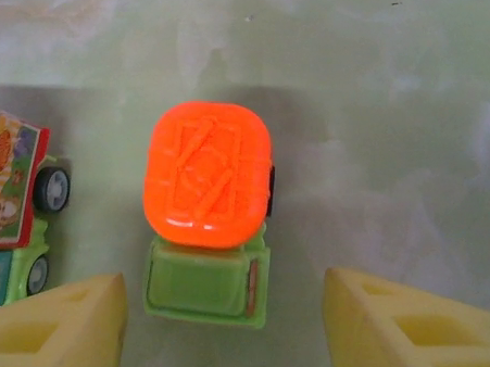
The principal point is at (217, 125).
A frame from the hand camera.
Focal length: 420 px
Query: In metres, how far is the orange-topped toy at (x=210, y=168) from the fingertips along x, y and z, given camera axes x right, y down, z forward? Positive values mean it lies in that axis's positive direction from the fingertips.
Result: -0.003, -0.028, -0.012
